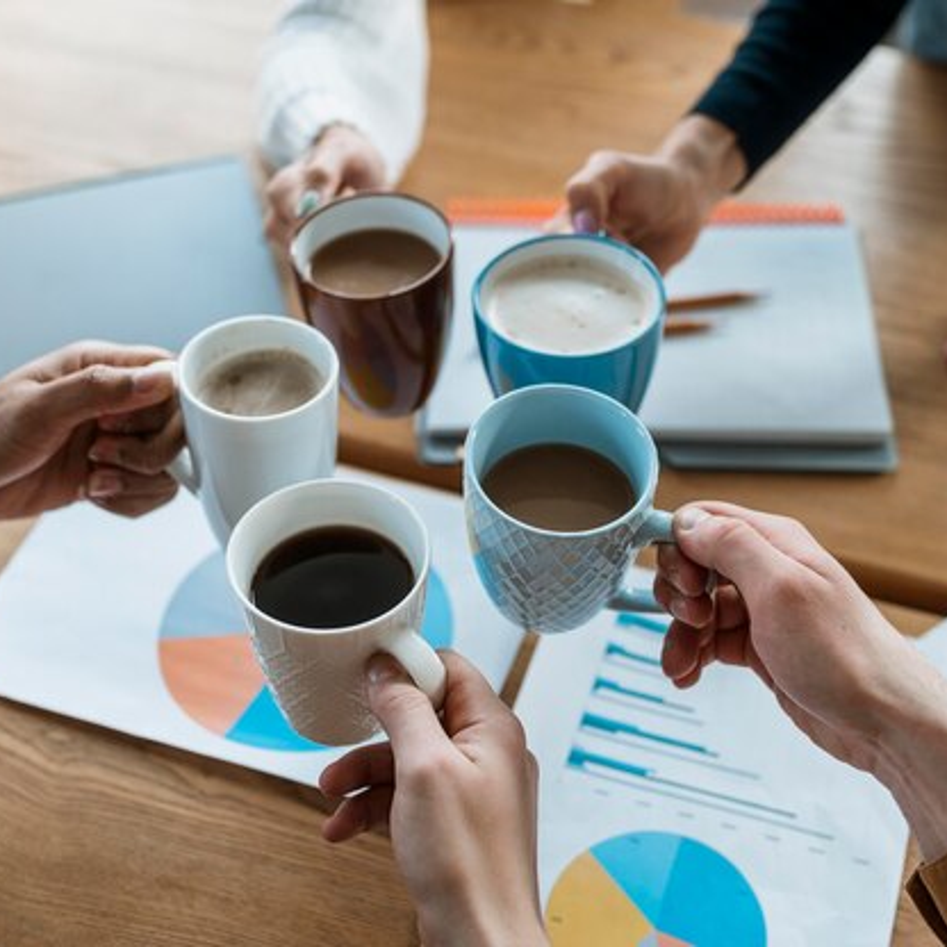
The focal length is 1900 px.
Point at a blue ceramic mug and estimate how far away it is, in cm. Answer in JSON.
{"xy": [549, 556], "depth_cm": 82.9}
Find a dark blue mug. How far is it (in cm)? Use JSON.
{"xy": [586, 363], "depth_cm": 89.9}
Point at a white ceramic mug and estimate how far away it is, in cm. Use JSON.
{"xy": [347, 649], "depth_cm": 79.9}
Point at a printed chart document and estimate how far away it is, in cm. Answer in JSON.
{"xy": [180, 631], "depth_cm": 98.0}
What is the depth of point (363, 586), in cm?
86.3
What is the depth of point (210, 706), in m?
0.948
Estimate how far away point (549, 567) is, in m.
0.836
